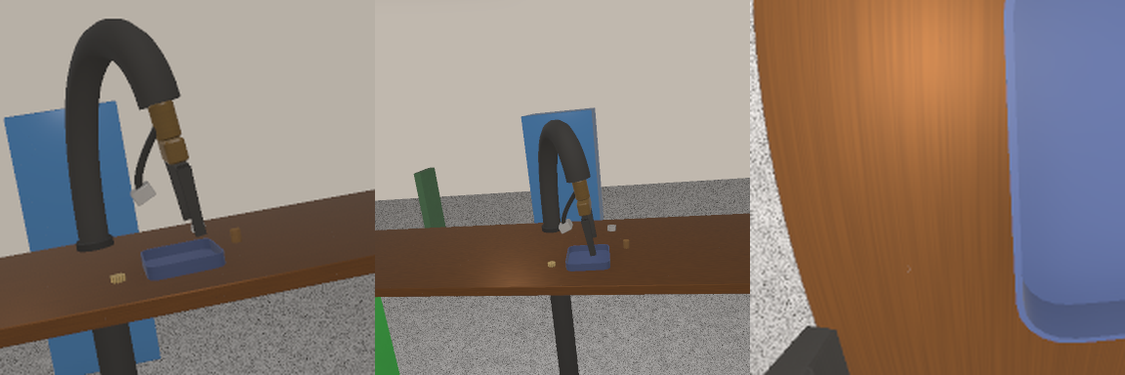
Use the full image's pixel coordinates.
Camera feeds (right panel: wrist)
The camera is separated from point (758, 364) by 62.9 inches.
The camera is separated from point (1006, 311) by 6.8 inches.
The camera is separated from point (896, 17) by 5.1 inches.
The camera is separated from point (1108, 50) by 4.8 inches.
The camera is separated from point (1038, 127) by 5.3 inches.
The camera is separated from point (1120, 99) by 5.0 inches.
